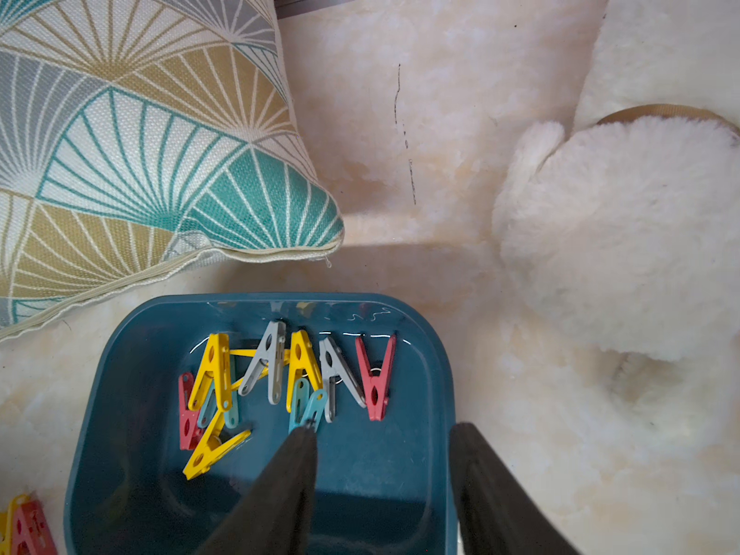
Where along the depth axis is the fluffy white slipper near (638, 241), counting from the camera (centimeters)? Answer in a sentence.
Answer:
The camera is separated from the fluffy white slipper near (638, 241) by 12.9 cm.
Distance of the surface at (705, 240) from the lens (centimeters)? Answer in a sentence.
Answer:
The estimated depth of the surface at (705, 240) from the camera is 12.3 cm.
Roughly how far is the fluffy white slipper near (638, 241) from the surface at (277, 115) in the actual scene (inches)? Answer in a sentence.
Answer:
As the crow flies, the fluffy white slipper near (638, 241) to the surface at (277, 115) is 8.0 in.
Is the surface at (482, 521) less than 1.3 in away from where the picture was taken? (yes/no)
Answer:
no
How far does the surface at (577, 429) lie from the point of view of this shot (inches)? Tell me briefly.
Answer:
The depth of the surface at (577, 429) is 7.9 in.
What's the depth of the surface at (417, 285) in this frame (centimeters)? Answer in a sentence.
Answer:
Looking through the camera, the surface at (417, 285) is about 25.2 cm away.
